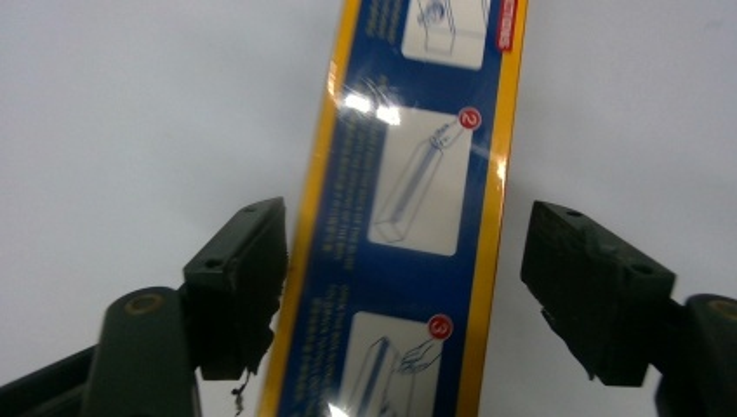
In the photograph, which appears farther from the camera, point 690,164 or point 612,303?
point 690,164

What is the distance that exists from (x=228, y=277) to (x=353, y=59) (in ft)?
0.20

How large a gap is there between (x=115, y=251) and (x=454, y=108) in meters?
0.14

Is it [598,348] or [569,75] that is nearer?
[598,348]

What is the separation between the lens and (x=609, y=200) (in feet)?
0.52

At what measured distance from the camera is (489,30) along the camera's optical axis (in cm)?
9.5

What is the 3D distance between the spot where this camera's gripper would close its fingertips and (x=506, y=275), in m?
0.07

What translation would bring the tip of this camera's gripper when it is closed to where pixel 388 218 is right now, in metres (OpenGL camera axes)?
(-0.004, 0.004, 0.024)

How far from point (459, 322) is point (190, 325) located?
2.70 inches

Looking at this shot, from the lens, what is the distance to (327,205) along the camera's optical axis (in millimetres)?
91

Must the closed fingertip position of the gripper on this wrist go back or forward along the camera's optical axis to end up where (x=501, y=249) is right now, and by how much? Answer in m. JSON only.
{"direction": "forward", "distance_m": 0.042}

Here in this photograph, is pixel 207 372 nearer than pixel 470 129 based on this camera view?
Yes

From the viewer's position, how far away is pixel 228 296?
6.6cm

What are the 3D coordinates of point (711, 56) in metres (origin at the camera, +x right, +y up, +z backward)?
(0.155, 0.068, -0.170)

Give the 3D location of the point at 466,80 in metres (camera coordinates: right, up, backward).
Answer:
(0.029, 0.038, -0.112)

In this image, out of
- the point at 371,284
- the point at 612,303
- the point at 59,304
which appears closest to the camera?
the point at 612,303

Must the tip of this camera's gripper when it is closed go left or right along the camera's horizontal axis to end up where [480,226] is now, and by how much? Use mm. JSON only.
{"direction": "right", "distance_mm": 23}

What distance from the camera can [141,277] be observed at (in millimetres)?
149

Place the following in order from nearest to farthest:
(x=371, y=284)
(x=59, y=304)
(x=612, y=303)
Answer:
1. (x=612, y=303)
2. (x=371, y=284)
3. (x=59, y=304)

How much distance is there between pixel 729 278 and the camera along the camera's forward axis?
0.15 m

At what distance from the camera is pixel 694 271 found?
153 millimetres

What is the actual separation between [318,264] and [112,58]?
0.15 metres

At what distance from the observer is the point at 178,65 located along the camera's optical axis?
16.4 cm

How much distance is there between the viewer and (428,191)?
0.09m

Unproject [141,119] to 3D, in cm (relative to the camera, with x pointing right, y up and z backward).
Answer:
(-9.6, 3.8, -16.0)

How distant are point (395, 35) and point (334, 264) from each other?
58 millimetres

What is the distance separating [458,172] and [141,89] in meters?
0.14
